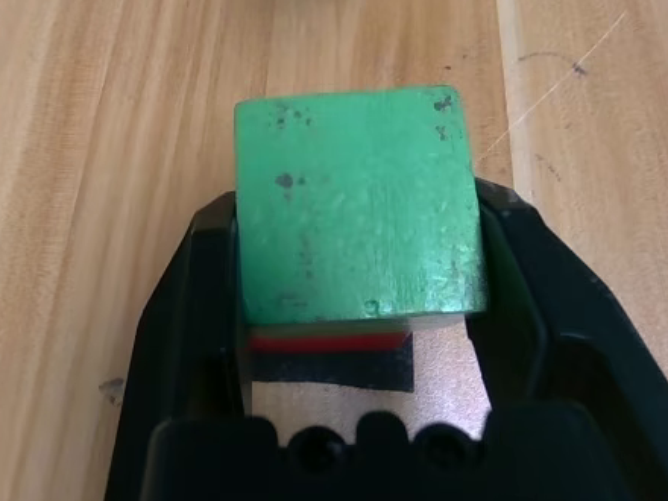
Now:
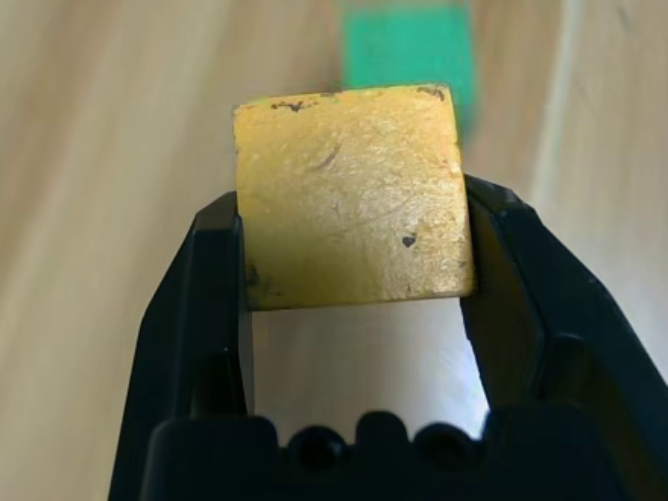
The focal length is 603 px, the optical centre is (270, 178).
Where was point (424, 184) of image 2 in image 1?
moved
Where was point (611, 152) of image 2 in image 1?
[613, 243]
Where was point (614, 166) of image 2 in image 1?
[622, 262]
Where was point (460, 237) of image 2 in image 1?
moved
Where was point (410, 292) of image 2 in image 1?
moved
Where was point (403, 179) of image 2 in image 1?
moved
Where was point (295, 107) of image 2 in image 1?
moved
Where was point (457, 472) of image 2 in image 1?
on the gripper
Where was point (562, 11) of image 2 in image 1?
[500, 62]
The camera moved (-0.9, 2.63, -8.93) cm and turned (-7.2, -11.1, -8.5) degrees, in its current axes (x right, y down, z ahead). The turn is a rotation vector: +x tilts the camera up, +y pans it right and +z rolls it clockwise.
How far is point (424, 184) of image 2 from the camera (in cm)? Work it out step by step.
In image 1: it moved, so can't triangulate
Depth ≈ 10.4 cm
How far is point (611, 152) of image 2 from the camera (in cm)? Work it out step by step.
In image 1: (613, 243)
Lens distortion: small
Corrected for the turn = (613, 243) rotated by (7.2, 11.1, 8.5) degrees = (773, 237)
Parallax in x = 773 - 611 = 162 px
Pixels from centre = 773 - 270 = 503 px
Depth = (focal length · move right - pixels from centre · move ahead) / parallax = (603 · (-0.9) - 503 · (-8.93)) / 162 = (-542.7 - (-4491.79)) / 162 = 3949.09 / 162 = 24.4 cm
